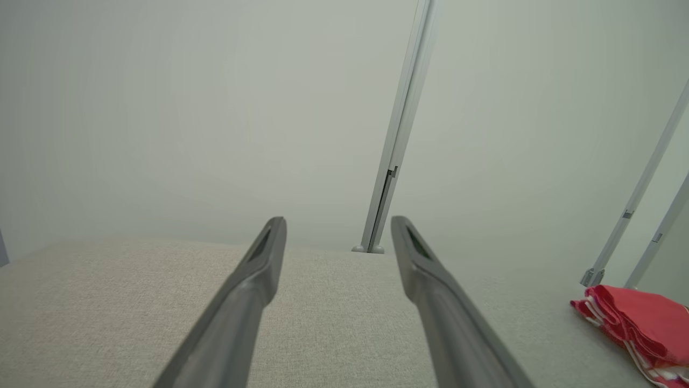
In this photo, of pixel (440, 224) and pixel (165, 106), the more distant one is pixel (440, 224).
In this photo, of pixel (148, 369) and pixel (571, 68), the more distant one is pixel (571, 68).
In this photo, of pixel (315, 148) and pixel (600, 234), the more distant one is pixel (600, 234).
Pixel (323, 255) sits 46.1 cm from the camera.
